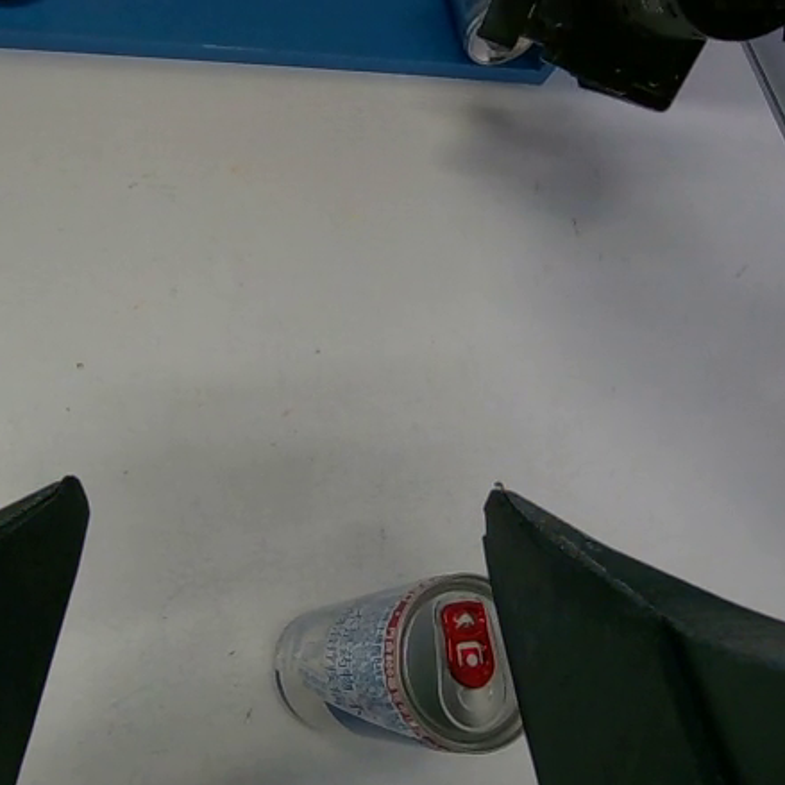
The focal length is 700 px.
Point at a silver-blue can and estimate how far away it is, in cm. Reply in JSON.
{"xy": [403, 664], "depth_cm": 20.4}
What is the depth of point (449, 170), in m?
0.459
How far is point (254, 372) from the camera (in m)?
0.365
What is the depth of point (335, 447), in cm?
36.6
